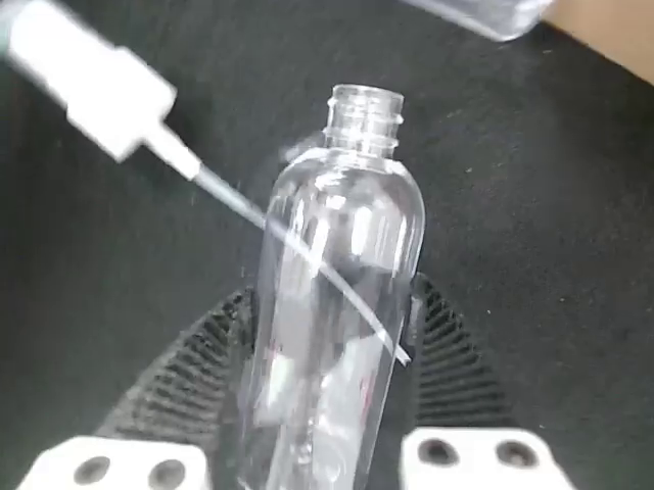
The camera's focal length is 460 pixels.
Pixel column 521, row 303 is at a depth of fifteen centimetres.
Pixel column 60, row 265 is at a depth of fifteen centimetres.
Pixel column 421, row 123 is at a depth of fourteen centimetres.
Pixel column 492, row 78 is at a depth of thirteen centimetres.
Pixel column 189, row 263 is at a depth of fifteen centimetres.
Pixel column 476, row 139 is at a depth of fourteen centimetres.
